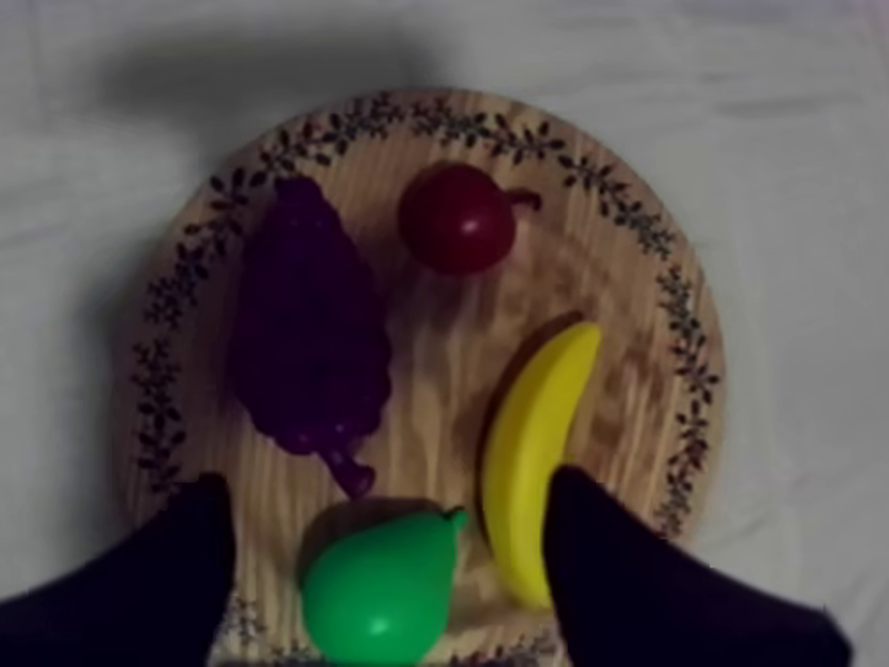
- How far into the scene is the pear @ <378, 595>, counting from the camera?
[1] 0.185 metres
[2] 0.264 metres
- [2]
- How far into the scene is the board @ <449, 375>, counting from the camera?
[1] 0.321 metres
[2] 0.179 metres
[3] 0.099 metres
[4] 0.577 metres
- [1]
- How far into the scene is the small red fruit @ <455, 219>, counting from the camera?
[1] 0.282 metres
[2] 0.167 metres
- [1]
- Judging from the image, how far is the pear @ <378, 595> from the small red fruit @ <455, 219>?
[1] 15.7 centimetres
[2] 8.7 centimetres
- [1]
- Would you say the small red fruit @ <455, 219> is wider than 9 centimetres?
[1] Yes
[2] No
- [2]
